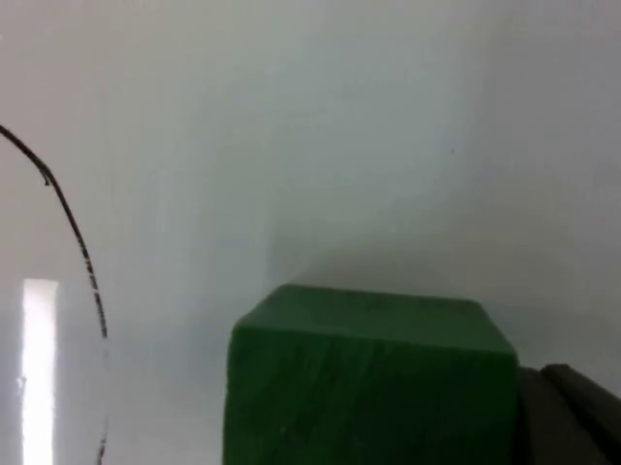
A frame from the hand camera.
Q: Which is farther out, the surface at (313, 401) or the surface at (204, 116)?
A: The surface at (204, 116)
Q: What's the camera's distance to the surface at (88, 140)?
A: 16.0 cm
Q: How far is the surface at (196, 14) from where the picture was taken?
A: 15.3 cm
